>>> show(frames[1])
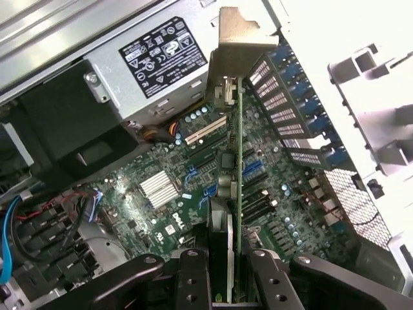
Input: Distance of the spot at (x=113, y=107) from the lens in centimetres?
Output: 22.9 cm
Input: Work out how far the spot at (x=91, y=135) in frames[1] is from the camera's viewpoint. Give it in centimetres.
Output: 22.9 cm
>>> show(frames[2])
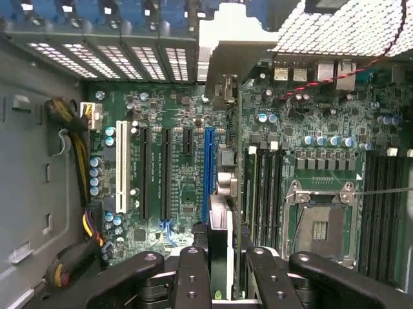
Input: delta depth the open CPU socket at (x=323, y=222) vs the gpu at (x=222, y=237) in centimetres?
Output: 13.8 cm
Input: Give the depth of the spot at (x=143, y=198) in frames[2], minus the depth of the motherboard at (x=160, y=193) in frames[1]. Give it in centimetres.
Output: -13.2 cm
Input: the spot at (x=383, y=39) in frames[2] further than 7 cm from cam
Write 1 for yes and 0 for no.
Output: 1
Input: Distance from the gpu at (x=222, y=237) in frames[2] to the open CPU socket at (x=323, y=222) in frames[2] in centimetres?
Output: 18.0 cm
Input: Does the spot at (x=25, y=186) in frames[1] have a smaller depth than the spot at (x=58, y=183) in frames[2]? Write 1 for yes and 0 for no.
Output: 0
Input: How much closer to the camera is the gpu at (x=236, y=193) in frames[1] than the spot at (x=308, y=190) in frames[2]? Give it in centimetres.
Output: 12.2 cm
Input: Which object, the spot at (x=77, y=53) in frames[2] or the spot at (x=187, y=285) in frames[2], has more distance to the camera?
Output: the spot at (x=77, y=53) in frames[2]
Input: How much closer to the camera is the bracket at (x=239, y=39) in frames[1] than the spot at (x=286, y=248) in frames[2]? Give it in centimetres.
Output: 16.0 cm
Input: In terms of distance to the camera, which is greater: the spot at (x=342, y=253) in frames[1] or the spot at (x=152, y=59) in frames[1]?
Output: the spot at (x=342, y=253) in frames[1]
